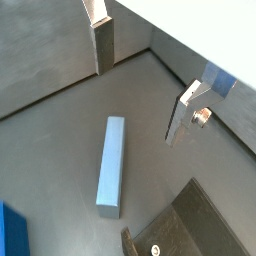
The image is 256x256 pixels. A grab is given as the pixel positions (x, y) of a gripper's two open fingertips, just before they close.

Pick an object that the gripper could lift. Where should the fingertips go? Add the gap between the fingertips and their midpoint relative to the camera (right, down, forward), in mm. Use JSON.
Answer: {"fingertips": [[97, 167], [129, 170]], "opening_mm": 47, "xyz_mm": [-17, 44, 229]}

